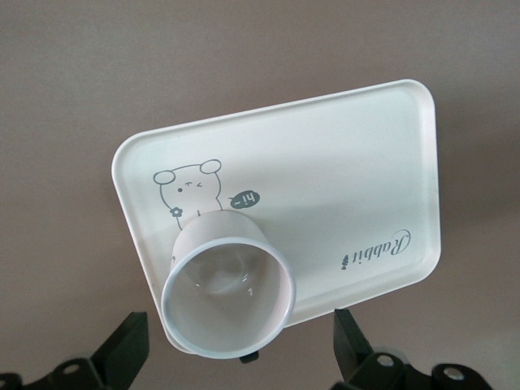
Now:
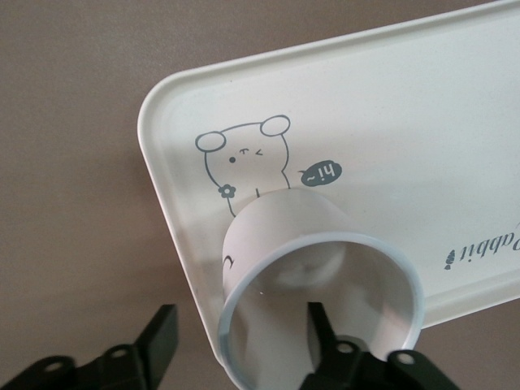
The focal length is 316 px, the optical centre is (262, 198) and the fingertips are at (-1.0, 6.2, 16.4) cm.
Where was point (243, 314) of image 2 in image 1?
[183, 297]
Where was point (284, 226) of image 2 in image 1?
[208, 233]
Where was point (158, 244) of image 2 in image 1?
[125, 251]
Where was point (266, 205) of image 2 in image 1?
[201, 221]
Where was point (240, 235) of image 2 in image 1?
[181, 241]
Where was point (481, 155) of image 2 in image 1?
[361, 187]
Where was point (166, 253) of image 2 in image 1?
[131, 257]
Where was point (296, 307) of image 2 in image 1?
[224, 296]
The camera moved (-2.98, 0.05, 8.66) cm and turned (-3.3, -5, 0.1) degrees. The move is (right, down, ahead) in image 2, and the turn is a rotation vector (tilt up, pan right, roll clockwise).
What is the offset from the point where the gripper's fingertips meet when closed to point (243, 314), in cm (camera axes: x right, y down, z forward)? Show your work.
In image 1: (183, 297)
Lens distortion: small
Without the rotation = (183, 297) rotated by (3.3, 5, -0.1) degrees = (213, 276)
Shift in y = 276 − 314 = -38 px
Pixels from centre = 276 − 198 = 78 px
Depth = (focal length × move down − pixels from centre × move ahead) / shift = (316 × 0.05 − 78 × 8.66) / (-38) = (15.8 − 675.48) / (-38) = -659.68 / (-38) = 17.4 cm
Right of the camera = (x − centre x) × depth / focal length = (243 − 262) × 17.4 / 316 = -1.0 cm
Down from the camera = (y − centre y) × depth / focal length = (314 − 198) × 17.4 / 316 = 6.4 cm
From the fingertips = (right, down, depth) − fingertips = (-1.0, 6.4, 17.4) − (-1.0, 6.2, 16.4) = (0.0, 0.2, 1.0) cm
Between the fingers? maybe
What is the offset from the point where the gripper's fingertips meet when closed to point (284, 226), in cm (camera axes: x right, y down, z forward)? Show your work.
In image 1: (208, 233)
Lens distortion: small
Without the rotation = (208, 233) rotated by (3.3, 5, -0.1) degrees = (236, 214)
Shift in x = 236 − 284 = -48 px
Pixels from centre = 236 − 262 = -26 px
Depth = (focal length × move right − pixels from centre × move ahead) / shift = (316 × (-2.98) − (-26) × 8.66) / (-48) = (-941.68 − (-225.16)) / (-48) = -716.52 / (-48) = 14.9 cm
Right of the camera = (x − centre x) × depth / focal length = (284 − 262) × 14.9 / 316 = 1.0 cm
Down from the camera = (y − centre y) × depth / focal length = (226 − 198) × 14.9 / 316 = 1.3 cm
From the fingertips = (right, down, depth) − fingertips = (1.0, 1.3, 14.9) − (-1.0, 6.2, 16.4) = (2.0, -4.9, -1.5) cm
Between the fingers? no
